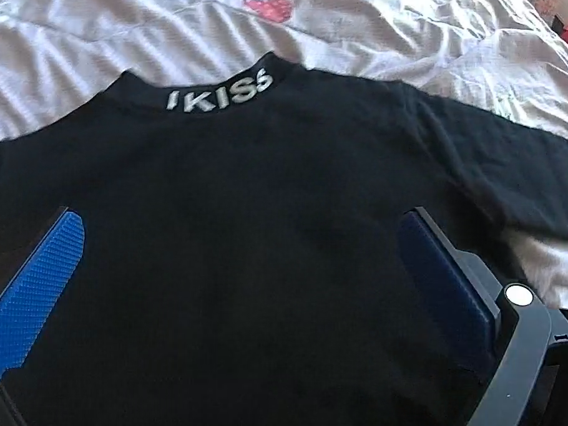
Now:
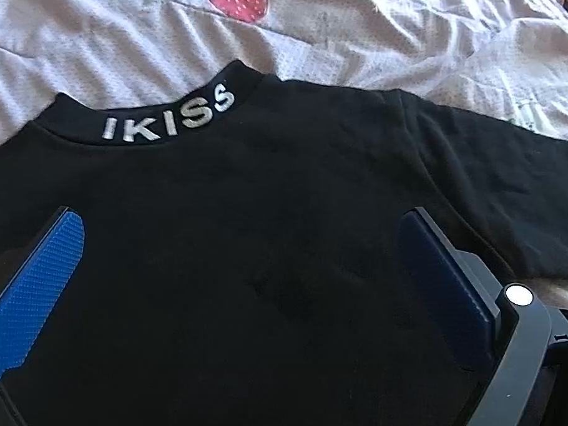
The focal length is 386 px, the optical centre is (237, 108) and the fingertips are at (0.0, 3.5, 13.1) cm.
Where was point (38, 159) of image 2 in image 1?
[111, 123]
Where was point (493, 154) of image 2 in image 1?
[477, 135]
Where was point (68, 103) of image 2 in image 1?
[132, 79]
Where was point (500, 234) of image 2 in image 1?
[483, 193]
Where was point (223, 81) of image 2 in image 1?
[263, 67]
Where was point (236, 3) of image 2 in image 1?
[266, 6]
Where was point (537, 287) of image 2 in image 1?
[514, 236]
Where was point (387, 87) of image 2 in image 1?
[390, 78]
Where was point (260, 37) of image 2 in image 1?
[288, 35]
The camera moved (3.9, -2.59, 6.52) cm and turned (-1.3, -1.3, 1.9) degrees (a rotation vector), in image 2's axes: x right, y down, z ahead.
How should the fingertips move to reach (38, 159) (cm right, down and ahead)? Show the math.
In image 1: (111, 123)
Lens distortion: too large to triangulate
Depth by eye ≈ 22.8 cm
Right of the camera ≈ -13.1 cm
Down from the camera ≈ 3.4 cm
Offset = (right, down, depth) - fingertips = (-13.1, 3.4, 22.8) - (0.0, 3.5, 13.1) = (-13.1, -0.1, 9.7) cm
Between the fingers? no
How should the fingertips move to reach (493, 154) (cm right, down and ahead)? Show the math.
In image 1: (477, 135)
Lens distortion: too large to triangulate
Depth by eye ≈ 25.3 cm
Right of the camera ≈ 20.1 cm
Down from the camera ≈ 3.6 cm
Offset = (right, down, depth) - fingertips = (20.1, 3.6, 25.3) - (0.0, 3.5, 13.1) = (20.1, 0.1, 12.2) cm
Between the fingers? no
